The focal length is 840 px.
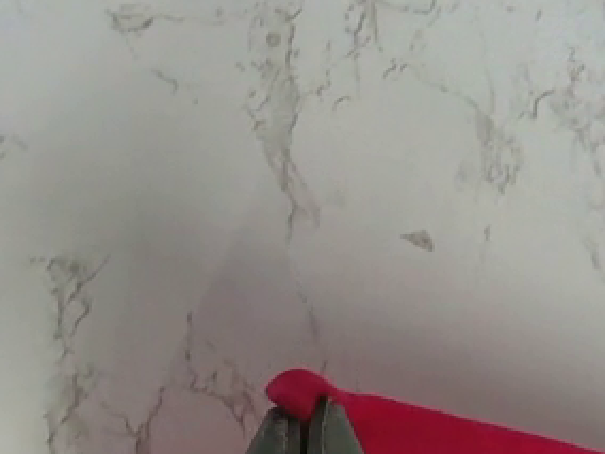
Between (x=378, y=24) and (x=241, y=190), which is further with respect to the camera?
(x=378, y=24)

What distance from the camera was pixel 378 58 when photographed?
27.3 centimetres

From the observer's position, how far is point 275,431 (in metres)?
0.12

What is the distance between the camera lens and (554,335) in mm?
295

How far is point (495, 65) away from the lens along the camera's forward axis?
293 millimetres

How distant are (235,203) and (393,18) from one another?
3.25 inches

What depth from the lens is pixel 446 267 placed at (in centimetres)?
27.8

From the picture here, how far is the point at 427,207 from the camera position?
0.28 m

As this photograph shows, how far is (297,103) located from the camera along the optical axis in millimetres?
260

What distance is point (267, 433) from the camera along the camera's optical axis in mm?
121

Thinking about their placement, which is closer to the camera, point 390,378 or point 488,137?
point 390,378

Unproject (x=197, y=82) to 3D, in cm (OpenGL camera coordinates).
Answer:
(-3.0, 4.1, -24.7)

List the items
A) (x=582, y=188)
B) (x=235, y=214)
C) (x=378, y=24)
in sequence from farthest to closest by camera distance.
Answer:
(x=582, y=188)
(x=378, y=24)
(x=235, y=214)

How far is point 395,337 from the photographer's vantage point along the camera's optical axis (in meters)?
0.27

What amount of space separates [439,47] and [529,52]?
38 mm

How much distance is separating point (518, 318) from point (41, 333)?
16.0 centimetres

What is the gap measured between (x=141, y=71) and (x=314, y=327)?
90 millimetres

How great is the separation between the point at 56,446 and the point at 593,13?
23.9 cm

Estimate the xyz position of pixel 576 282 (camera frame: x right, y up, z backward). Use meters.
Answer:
(0.099, -0.020, -0.301)

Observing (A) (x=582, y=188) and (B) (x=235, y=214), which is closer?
(B) (x=235, y=214)

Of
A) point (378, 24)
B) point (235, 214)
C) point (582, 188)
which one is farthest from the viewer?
point (582, 188)

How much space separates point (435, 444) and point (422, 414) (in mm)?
11

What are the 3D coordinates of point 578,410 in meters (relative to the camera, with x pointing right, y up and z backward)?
(0.101, -0.067, -0.297)
